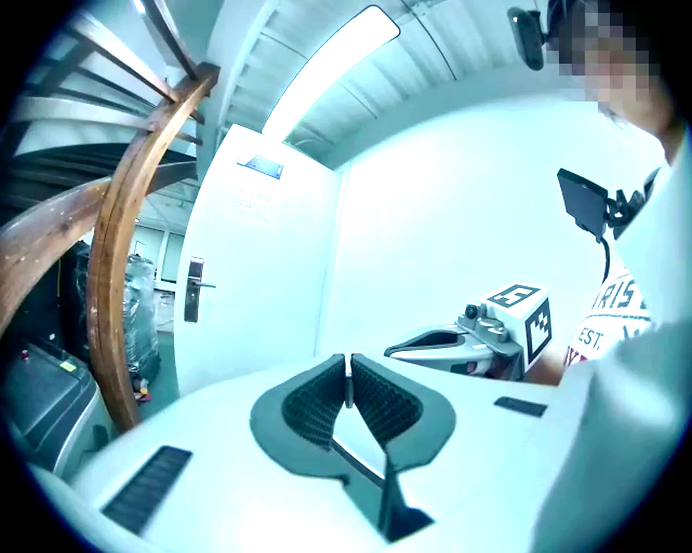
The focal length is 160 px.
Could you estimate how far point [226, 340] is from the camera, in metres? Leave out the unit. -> 0.790
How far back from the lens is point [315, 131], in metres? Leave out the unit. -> 1.315
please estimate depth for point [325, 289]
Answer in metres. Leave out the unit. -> 1.184
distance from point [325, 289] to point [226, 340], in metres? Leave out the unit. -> 0.729
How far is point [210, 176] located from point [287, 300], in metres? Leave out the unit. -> 0.898
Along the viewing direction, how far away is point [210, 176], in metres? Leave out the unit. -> 0.683
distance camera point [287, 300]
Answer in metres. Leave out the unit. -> 1.035
